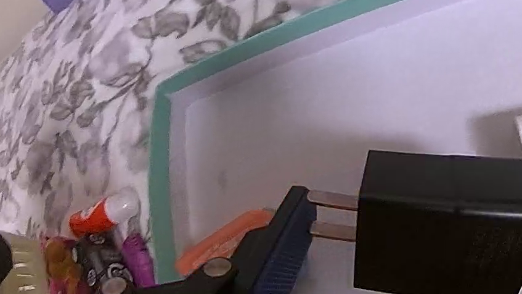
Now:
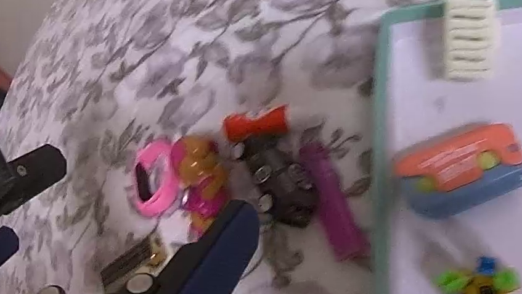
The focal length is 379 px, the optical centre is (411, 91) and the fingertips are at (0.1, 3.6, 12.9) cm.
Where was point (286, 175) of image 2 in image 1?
[106, 277]
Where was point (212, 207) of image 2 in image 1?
out of view
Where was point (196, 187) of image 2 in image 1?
[64, 288]
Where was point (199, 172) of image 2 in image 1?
[62, 273]
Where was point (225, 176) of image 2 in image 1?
[78, 276]
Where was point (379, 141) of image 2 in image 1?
[158, 240]
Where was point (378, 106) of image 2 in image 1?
[154, 198]
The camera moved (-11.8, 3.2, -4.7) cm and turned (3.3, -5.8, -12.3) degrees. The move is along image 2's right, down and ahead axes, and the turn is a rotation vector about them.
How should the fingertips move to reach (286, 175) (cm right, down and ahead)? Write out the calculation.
Same point in image 1: (106, 277)
Lens distortion: too large to triangulate
Depth by eye ≈ 21.4 cm
Right of the camera ≈ -7.5 cm
Down from the camera ≈ 5.0 cm
From the fingertips = (right, down, depth) - fingertips = (-7.5, 5.0, 21.4) - (0.1, 3.6, 12.9) = (-7.6, 1.4, 8.5) cm
Is that point where the fingertips would close? no
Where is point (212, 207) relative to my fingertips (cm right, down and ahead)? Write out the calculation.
Same point in image 1: out of view, so can't triangulate
Depth by eye ≈ 22.5 cm
Right of the camera ≈ -13.7 cm
Down from the camera ≈ 7.9 cm
From the fingertips = (right, down, depth) - fingertips = (-13.7, 7.9, 22.5) - (0.1, 3.6, 12.9) = (-13.8, 4.3, 9.6) cm
Is that point where the fingertips would close? no
